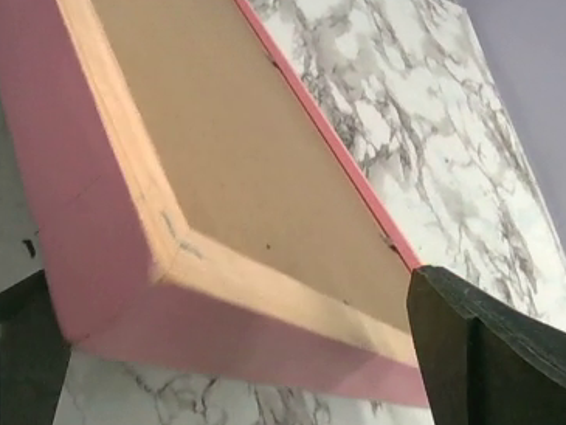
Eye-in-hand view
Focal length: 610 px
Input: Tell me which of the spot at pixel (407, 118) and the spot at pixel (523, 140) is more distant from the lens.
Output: spot at pixel (523, 140)
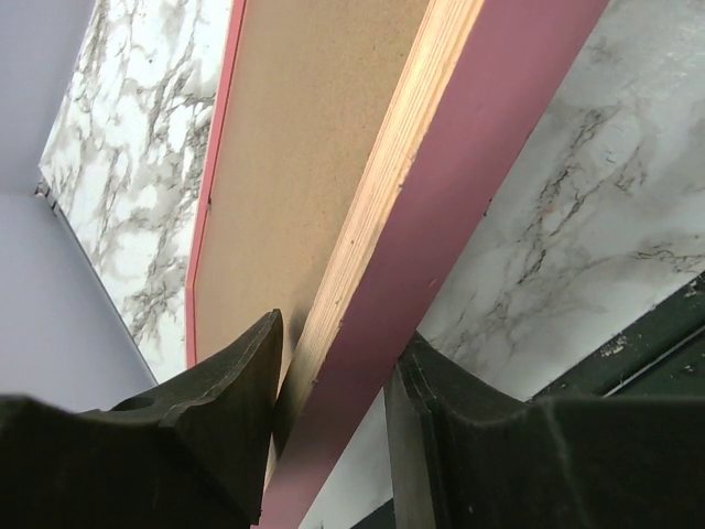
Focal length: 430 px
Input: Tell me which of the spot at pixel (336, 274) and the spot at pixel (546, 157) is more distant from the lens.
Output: spot at pixel (546, 157)
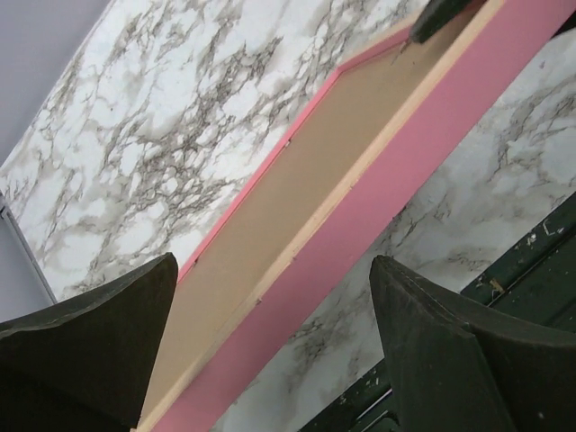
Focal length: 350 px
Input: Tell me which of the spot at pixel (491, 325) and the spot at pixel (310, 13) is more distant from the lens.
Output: spot at pixel (310, 13)
